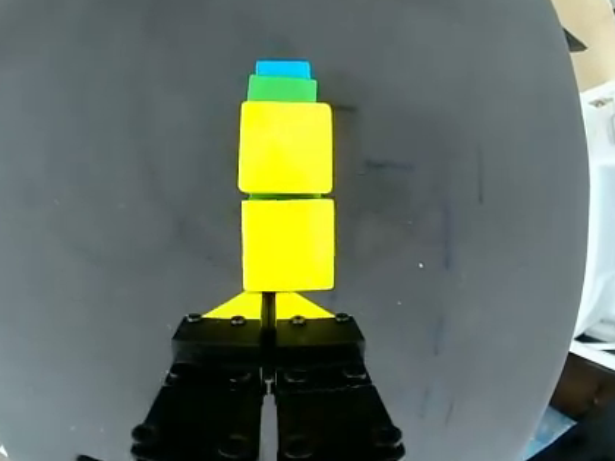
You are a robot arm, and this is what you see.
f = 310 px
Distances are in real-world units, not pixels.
Between the spot at (21,141) and the spot at (390,360), the distance is 32.3 centimetres.
From where the picture was taken, the spot at (538,164) is about 21.2 centimetres away.
Between the spot at (390,360) and the spot at (330,18), the lens is nearest to the spot at (330,18).
The spot at (21,141) sits 15.3 centimetres from the camera.
A string stretched from the spot at (396,394) to the spot at (330,18) would measure 28.2 centimetres.
Looking through the camera, the spot at (280,274) is about 9.2 centimetres away.
The depth of the spot at (453,109) is 19.6 centimetres.
The spot at (396,394) appears at a camera distance of 21.1 centimetres.
